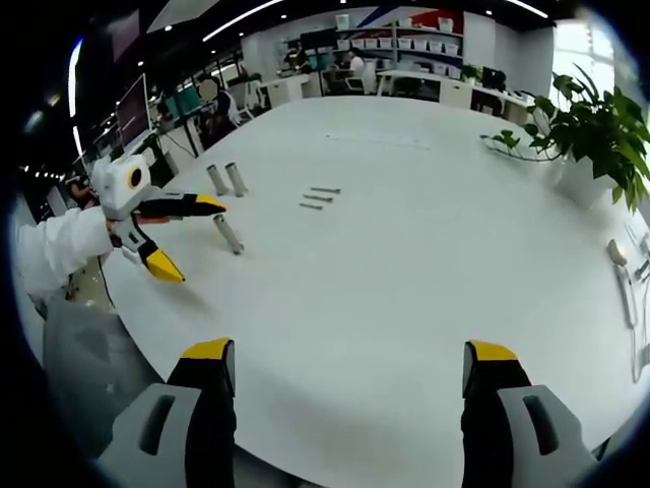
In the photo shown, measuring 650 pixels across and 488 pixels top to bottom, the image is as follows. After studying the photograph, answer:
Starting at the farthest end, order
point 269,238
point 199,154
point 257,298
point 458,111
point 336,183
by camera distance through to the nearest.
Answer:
point 199,154 → point 458,111 → point 336,183 → point 269,238 → point 257,298

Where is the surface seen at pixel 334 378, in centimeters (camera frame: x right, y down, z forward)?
(-0.3, 11.4, 16.4)

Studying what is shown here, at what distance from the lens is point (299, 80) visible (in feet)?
9.059

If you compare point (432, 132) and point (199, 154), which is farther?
point (199, 154)

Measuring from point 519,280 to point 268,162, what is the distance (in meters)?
0.510

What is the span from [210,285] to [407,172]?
36.0cm

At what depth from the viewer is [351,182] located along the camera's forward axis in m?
0.345

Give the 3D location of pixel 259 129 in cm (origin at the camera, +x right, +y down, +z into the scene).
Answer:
(-28.1, -42.2, 64.5)

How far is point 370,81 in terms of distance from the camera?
10.098ft

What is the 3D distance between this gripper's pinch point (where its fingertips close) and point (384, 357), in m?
0.069

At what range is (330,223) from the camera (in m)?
0.287

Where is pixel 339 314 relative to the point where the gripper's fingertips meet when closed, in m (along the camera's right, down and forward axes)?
(-0.003, 0.003, 0.078)

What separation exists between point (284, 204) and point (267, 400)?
0.271m

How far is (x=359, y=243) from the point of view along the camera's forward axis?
0.259 metres

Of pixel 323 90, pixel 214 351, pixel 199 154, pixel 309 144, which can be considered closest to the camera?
pixel 214 351

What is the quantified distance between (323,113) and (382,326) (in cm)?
74.5

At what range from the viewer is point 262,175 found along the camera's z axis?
402 millimetres

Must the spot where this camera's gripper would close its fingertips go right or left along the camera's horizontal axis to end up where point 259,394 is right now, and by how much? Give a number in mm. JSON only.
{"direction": "left", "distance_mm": 77}

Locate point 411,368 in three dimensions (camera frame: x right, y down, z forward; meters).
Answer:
(0.064, 0.106, 0.161)

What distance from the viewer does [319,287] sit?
0.226 meters

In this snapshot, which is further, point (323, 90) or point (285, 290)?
point (323, 90)

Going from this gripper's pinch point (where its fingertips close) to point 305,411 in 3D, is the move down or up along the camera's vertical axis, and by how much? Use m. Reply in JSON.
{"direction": "down", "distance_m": 0.079}

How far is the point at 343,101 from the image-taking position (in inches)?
31.42

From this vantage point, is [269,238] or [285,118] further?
[285,118]

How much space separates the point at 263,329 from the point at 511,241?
0.334 m

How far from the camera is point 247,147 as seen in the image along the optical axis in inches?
21.03

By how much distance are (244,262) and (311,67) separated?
4320mm
